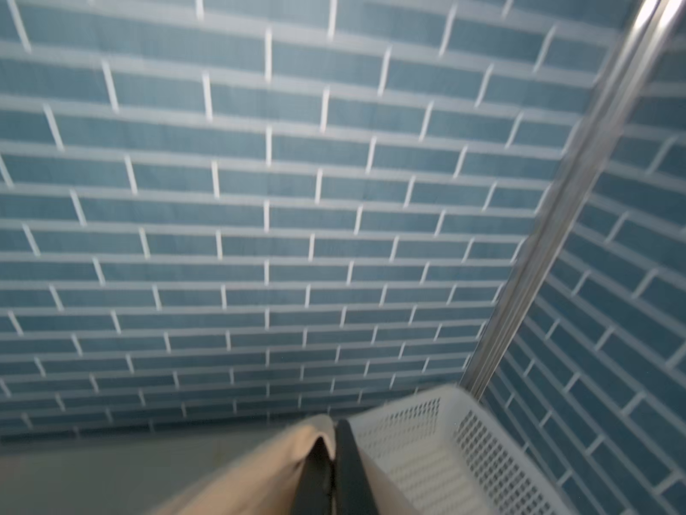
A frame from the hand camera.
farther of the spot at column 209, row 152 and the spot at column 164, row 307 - the spot at column 164, row 307
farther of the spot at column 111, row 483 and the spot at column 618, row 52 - the spot at column 111, row 483
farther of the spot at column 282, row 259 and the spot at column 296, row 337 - the spot at column 296, row 337
